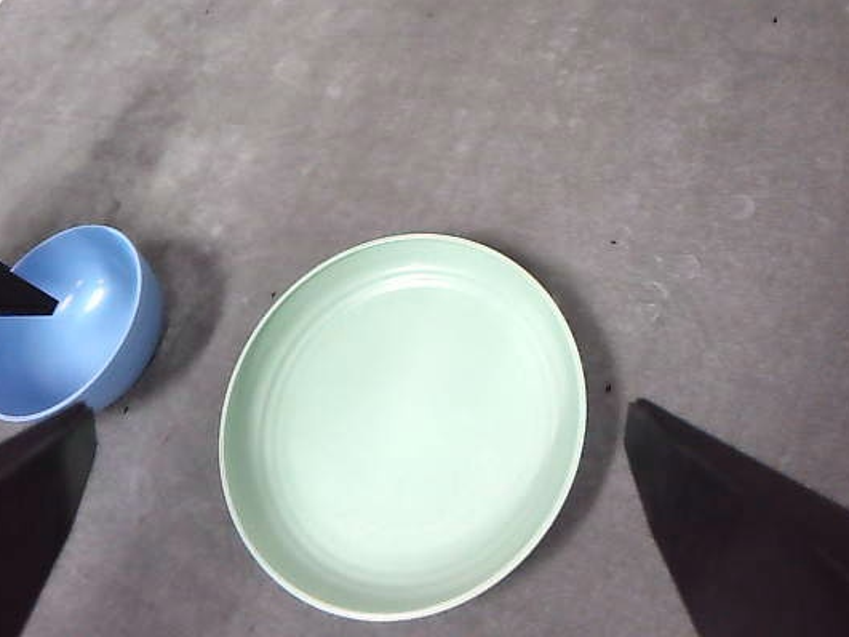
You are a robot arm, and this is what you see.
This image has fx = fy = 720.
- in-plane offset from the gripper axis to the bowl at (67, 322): left 20.5 cm, down 15.8 cm
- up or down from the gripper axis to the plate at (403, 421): down
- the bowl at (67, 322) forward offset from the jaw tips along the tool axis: 35.1 cm
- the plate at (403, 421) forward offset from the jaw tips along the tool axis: 22.1 cm
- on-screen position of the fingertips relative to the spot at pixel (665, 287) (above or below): below
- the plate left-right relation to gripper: right
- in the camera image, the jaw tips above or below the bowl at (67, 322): below
